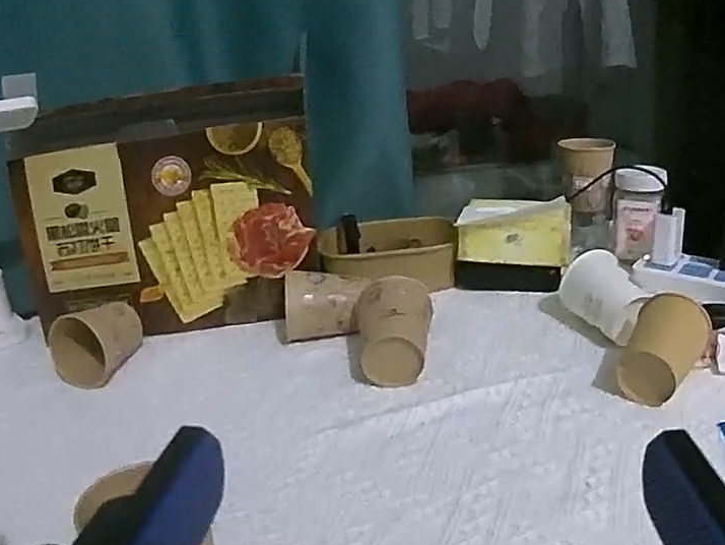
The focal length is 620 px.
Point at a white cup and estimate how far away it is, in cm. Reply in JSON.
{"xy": [597, 290], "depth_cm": 57.5}
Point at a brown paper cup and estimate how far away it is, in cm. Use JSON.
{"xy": [670, 336], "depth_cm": 47.0}
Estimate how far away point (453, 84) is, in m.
1.122
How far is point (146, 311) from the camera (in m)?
0.630
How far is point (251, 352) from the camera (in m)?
0.602
